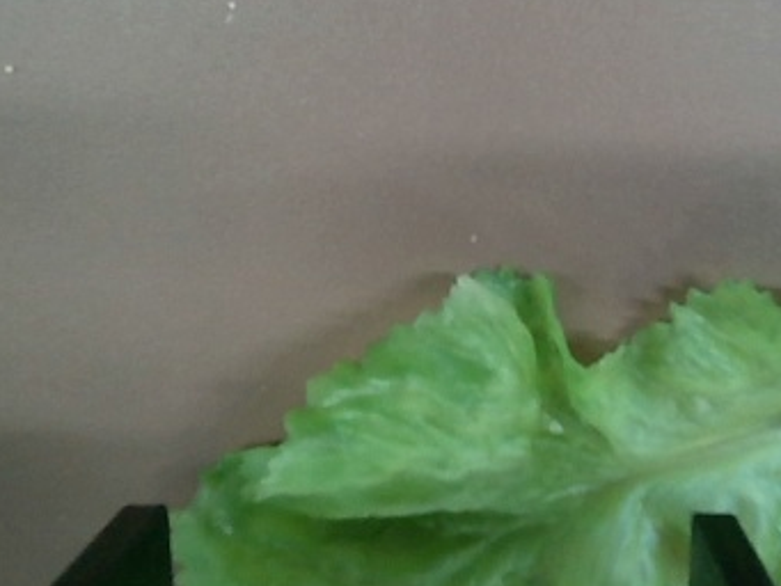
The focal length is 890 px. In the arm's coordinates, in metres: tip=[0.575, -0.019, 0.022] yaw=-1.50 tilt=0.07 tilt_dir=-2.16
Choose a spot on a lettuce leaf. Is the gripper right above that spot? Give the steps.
Lettuce leaf: at (559, 561)
Spot straight below the gripper: (437, 504)
Error right in the picture ≈ 0.025 m
Error up in the picture ≈ -0.017 m
Picture right, in the arm's axes = (cos(yaw), sin(yaw)) = (cos(-1.50), sin(-1.50)) = (0.071, -0.997)
Picture up, in the arm's axes = (-sin(yaw), cos(yaw)) = (0.997, 0.071)
Move = error right × picture right + error up × picture up = 0.025 × (0.071, -0.997) + (-0.017) × (0.997, 0.071) = (-0.015, -0.026) m
Target = tip + move = (0.575, -0.019) + (-0.015, -0.026) = (0.560, -0.045) m
Distance to move = √((-0.015)² + (-0.026)²) = 0.030 m
Lined up (within 0.02 m)? 0.030 ≥ 0.02, so no
